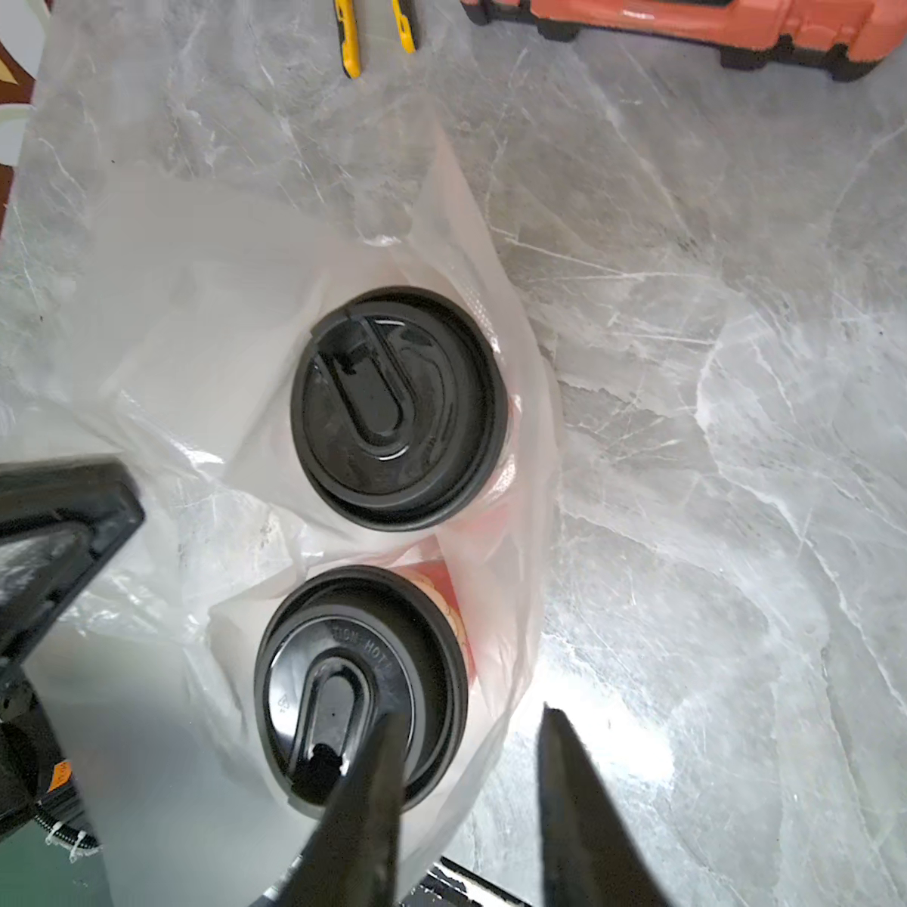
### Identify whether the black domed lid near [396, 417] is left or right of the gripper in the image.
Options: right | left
left

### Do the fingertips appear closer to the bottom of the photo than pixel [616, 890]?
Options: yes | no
no

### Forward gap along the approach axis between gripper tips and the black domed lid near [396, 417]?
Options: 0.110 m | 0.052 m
0.110 m

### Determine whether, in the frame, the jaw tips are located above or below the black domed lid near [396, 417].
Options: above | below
below

